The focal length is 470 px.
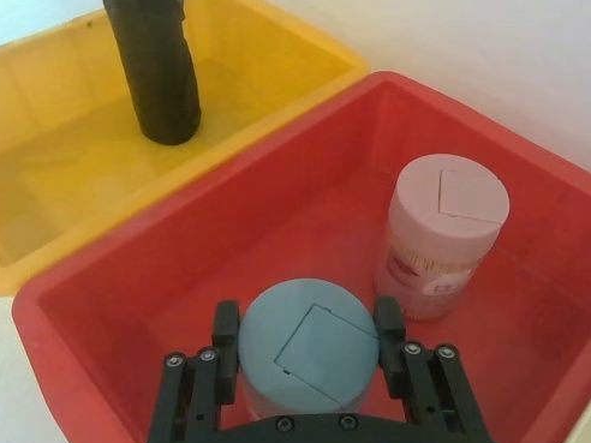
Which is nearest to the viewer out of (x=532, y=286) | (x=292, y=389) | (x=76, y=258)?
(x=292, y=389)

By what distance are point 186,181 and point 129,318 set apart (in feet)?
0.28

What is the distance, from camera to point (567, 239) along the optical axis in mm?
284

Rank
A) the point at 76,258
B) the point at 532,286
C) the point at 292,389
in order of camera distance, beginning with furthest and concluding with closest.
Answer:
the point at 532,286 → the point at 76,258 → the point at 292,389

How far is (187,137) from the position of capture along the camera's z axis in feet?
1.25

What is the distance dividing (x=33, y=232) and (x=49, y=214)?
1.7cm

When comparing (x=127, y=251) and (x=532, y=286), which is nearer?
(x=127, y=251)

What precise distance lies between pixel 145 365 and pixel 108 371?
21 mm

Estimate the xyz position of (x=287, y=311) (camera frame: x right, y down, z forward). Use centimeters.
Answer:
(-0.3, 3.0, 16.1)

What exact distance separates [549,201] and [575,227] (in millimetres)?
20

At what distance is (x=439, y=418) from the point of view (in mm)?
126

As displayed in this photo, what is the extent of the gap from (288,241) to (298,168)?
0.172 ft

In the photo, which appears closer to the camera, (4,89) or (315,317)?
(315,317)

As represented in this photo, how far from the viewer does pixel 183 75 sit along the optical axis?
342mm

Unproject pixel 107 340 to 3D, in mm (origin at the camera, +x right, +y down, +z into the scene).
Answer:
(-107, 68, 267)

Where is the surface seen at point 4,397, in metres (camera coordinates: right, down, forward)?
(-0.159, 0.097, 0.253)

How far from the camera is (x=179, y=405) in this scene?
5.29 inches

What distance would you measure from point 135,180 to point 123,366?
0.465 ft

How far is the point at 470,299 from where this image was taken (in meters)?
0.31

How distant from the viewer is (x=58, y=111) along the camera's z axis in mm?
375

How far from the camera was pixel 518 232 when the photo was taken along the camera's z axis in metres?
0.31

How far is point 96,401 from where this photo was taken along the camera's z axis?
0.19m

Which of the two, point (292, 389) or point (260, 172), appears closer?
point (292, 389)
